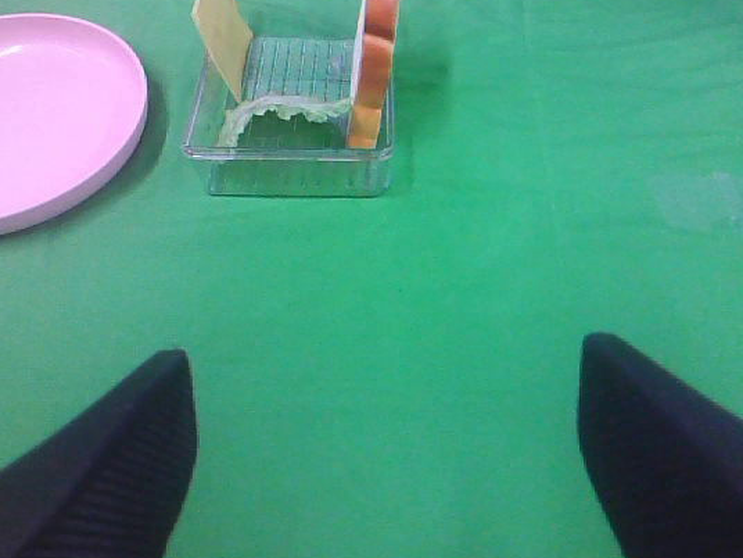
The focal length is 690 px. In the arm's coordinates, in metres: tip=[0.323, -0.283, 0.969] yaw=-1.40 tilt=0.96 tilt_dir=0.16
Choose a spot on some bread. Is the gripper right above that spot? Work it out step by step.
Bread: pixel (379, 34)
Going straight down, the gripper lands: below the picture
Offset right in the picture: about 0.009 m
Offset up in the picture: about 0.276 m
Picture right, in the arm's axes = (cos(yaw), sin(yaw)) = (cos(-1.40), sin(-1.40)) = (0.170, -0.985)
Picture up, in the arm's axes = (-sin(yaw), cos(yaw)) = (0.985, 0.170)
Move = offset right * picture right + offset up * picture up = 0.009 * (0.170, -0.985) + 0.276 * (0.985, 0.170) = (0.273, 0.038) m
Target = tip + move = (0.323, -0.283) + (0.273, 0.038) = (0.596, -0.245) m
Distance to move = sqrt(0.273^2 + 0.038^2) = 0.276 m
Lined up (within 0.02 m)? 0.276 >= 0.02, so no
